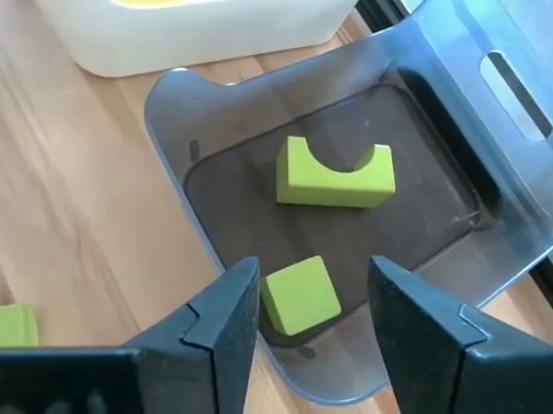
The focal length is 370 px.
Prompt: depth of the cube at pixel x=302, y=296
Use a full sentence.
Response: The camera sees the cube at pixel x=302, y=296 at a depth of 18.0 centimetres.

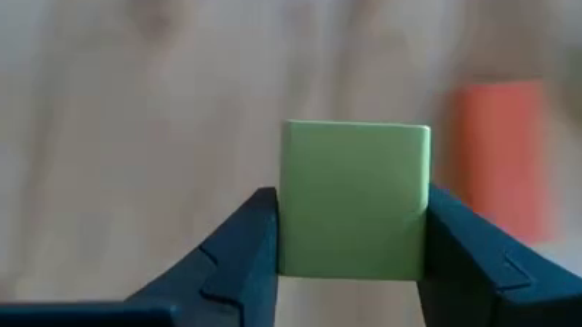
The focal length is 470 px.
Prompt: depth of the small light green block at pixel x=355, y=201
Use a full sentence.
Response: The camera sees the small light green block at pixel x=355, y=201 at a depth of 9.0 centimetres.

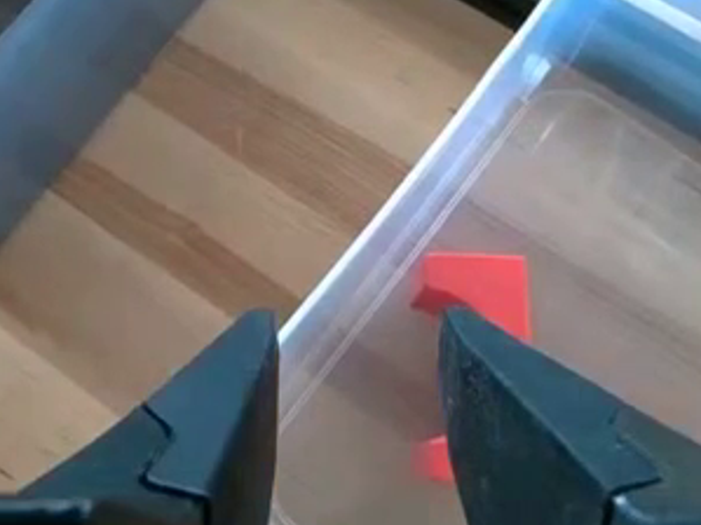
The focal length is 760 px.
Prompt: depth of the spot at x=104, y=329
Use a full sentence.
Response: The camera sees the spot at x=104, y=329 at a depth of 23.5 centimetres.

